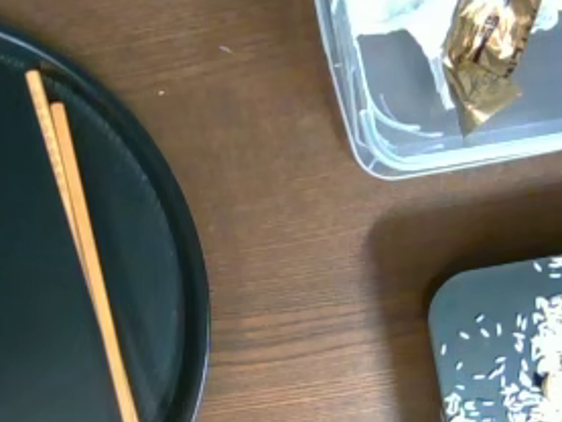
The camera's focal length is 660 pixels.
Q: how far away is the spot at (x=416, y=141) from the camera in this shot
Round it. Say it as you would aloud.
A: Thirty-nine centimetres.
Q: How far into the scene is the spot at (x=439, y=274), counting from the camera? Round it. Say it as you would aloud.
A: Forty centimetres.
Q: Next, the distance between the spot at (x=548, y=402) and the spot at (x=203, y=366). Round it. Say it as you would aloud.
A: Twenty centimetres.
